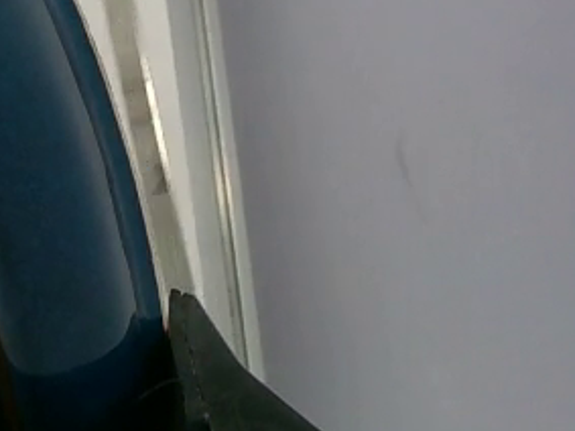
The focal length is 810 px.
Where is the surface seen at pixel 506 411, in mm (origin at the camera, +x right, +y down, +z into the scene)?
(95, 86, 375)

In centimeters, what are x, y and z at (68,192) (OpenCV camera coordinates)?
(-2.8, -0.3, 10.1)

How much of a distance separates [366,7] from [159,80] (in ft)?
0.34

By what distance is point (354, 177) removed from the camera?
0.41 metres

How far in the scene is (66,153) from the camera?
10.2 cm

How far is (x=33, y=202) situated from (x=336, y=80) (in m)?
0.33

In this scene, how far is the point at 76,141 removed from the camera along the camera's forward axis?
104mm

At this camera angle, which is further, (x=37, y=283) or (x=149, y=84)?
(x=149, y=84)

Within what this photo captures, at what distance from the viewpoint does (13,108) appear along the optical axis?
97mm

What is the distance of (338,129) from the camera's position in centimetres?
41.3

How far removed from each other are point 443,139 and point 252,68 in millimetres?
117

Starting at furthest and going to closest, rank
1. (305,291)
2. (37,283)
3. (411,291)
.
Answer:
(305,291), (411,291), (37,283)

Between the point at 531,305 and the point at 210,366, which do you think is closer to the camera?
the point at 210,366

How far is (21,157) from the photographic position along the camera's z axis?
3.78 inches

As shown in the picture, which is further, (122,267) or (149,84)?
(149,84)

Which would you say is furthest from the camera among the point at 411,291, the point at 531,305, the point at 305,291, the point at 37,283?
the point at 305,291

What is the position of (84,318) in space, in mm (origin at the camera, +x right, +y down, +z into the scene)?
(-26, 13, 101)

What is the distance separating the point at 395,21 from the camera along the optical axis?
38.5cm

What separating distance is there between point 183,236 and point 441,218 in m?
0.12

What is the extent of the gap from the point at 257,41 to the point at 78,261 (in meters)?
0.35

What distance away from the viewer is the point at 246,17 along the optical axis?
1.435ft

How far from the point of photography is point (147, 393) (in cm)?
11.4
